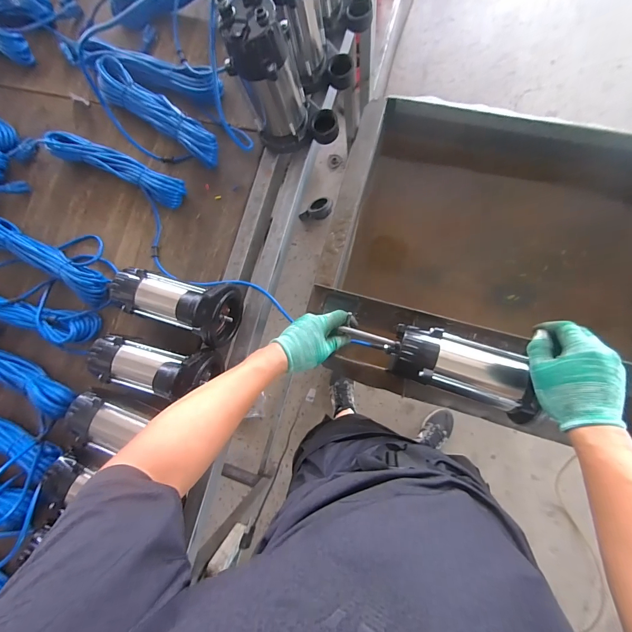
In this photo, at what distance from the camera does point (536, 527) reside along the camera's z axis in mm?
1184

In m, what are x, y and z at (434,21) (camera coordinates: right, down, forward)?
(0.564, -1.396, 1.474)

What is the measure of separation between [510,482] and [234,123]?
1569 mm

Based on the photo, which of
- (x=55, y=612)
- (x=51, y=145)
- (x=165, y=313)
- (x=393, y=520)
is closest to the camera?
(x=55, y=612)

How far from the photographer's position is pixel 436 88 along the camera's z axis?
1.411m

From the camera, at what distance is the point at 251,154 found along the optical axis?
0.668 metres

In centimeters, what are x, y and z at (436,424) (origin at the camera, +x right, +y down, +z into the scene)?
(47.8, 43.4, 123.9)

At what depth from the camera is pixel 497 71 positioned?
4.615 feet

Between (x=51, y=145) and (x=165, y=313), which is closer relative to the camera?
(x=165, y=313)

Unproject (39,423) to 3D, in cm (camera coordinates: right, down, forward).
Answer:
(-54.9, 21.3, 61.8)

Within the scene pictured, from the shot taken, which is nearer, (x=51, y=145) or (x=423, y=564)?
(x=423, y=564)

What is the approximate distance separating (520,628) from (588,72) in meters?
1.966

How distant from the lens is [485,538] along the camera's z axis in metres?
0.303

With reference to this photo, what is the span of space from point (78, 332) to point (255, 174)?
0.491 metres

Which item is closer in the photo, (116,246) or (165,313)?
(165,313)

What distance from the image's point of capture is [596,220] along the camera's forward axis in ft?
2.629

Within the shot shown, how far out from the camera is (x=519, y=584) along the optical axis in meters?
0.263

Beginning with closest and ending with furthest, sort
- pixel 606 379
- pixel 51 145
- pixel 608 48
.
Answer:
1. pixel 606 379
2. pixel 51 145
3. pixel 608 48

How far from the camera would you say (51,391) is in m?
0.633

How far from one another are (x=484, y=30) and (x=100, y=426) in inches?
82.37

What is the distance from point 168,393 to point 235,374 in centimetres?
12.3

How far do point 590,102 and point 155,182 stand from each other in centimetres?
181.8

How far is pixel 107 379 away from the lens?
564mm
